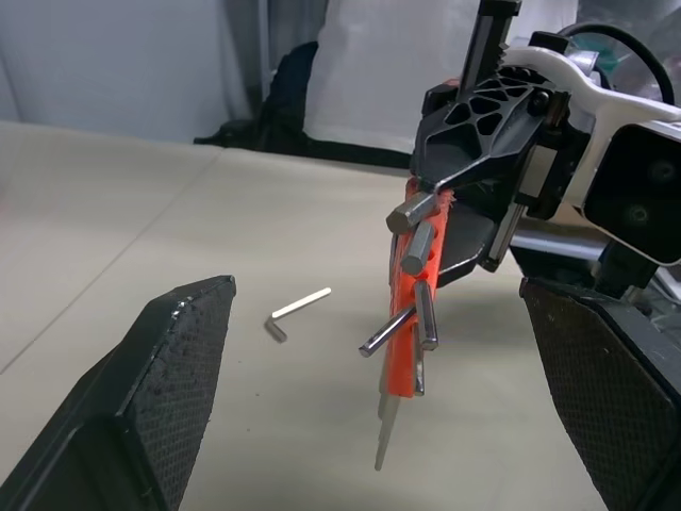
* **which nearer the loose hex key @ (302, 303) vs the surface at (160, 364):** The surface at (160, 364).
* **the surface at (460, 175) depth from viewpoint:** 10.8 cm.
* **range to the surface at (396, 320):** 10.4 cm.
